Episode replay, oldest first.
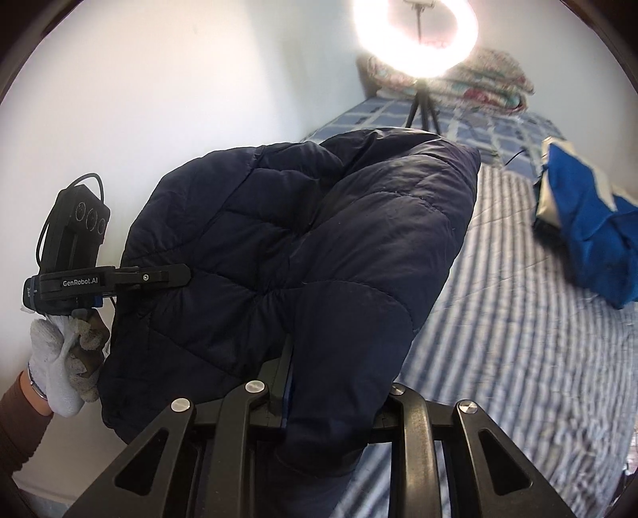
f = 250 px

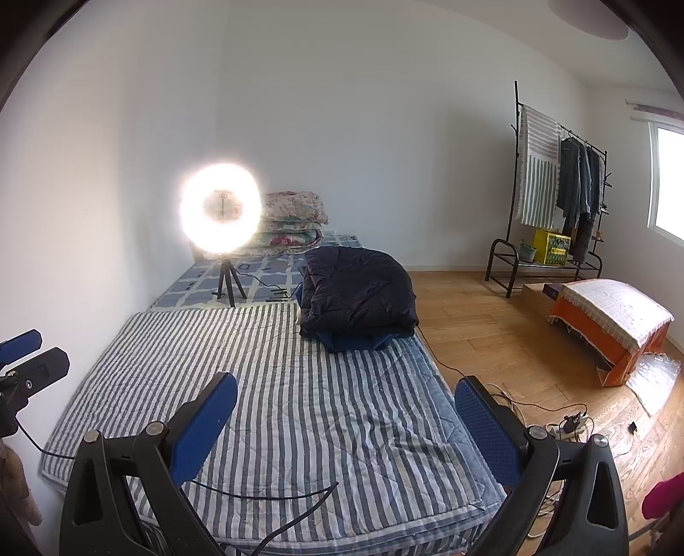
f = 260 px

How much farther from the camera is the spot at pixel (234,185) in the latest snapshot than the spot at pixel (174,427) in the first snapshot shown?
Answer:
0.725 m
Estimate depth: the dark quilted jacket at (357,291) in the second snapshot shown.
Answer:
about 0.656 m
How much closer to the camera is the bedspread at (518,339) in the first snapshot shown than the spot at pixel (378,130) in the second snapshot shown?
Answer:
1.382 m
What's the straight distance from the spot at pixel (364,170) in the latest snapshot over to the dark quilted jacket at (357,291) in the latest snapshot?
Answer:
about 1.409 m
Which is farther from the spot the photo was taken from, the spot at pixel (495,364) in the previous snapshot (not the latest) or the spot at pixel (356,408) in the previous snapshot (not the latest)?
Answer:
the spot at pixel (495,364) in the previous snapshot (not the latest)
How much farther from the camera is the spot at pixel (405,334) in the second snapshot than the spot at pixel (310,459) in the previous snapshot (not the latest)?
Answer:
0.594 m
